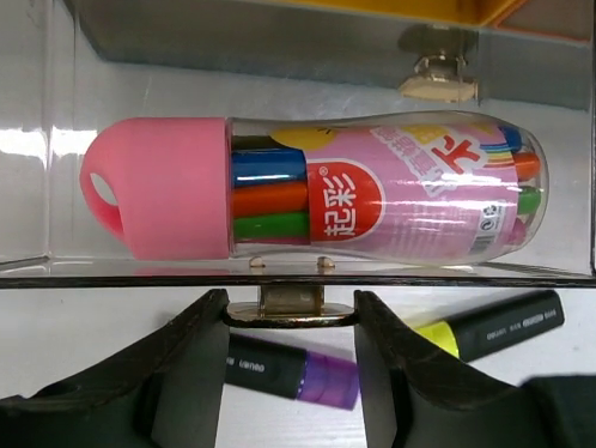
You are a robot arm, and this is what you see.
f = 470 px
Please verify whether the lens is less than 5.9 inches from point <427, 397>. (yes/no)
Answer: Yes.
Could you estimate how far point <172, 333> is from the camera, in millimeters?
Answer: 104 millimeters.
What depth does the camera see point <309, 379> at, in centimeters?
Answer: 23.5 centimeters.
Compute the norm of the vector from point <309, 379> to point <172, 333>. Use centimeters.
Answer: 14.6 centimeters.
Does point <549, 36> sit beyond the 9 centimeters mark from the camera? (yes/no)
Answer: Yes.
